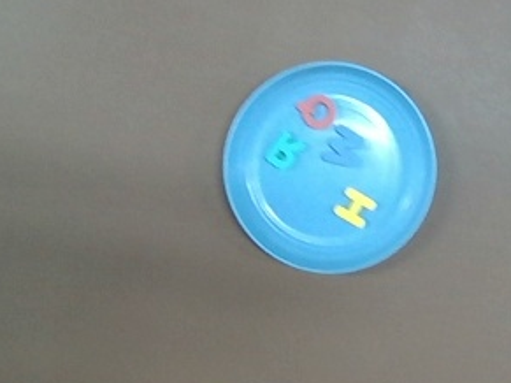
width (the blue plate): 20 centimeters.
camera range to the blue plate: 65 centimeters.
